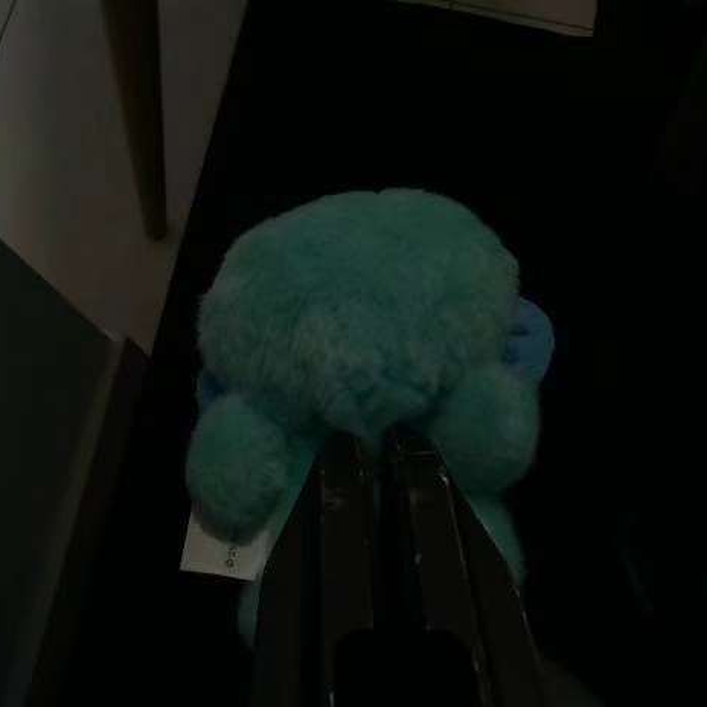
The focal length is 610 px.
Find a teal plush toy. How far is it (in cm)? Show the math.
Pixel: (360, 313)
Opposite edges: (203, 356), (534, 391)
Apparent size = sqrt((534 - 203)^2 + (391 - 356)^2) = 333 px
Physical size ≈ 6.5 cm
Depth = focal length * physical size / apparent size = 610 * 6.5 / 333 = 11.9 cm
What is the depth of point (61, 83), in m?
0.84
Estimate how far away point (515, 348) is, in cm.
12.1
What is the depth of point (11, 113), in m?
0.84
